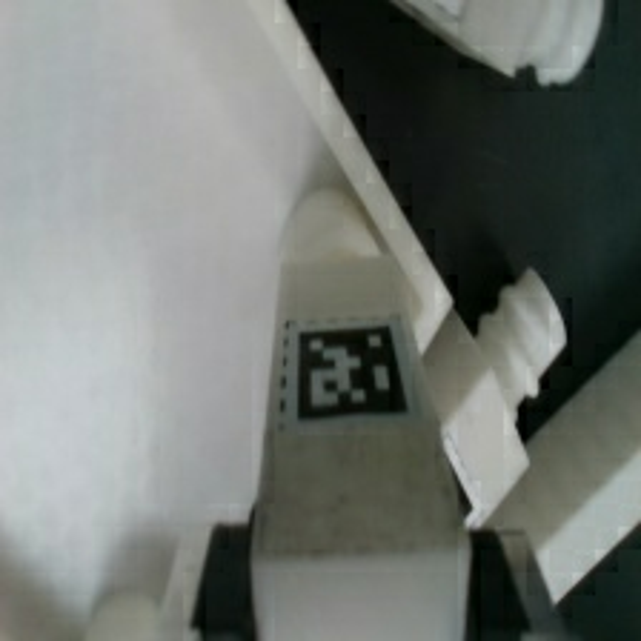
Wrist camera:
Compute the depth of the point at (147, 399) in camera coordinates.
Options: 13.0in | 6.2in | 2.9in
6.2in
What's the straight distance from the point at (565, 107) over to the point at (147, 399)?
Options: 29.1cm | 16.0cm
16.0cm
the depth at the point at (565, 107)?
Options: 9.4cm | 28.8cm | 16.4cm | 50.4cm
16.4cm
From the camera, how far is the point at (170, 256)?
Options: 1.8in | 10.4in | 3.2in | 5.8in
5.8in
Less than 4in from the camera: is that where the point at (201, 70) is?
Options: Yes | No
No
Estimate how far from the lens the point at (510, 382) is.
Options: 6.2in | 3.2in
6.2in
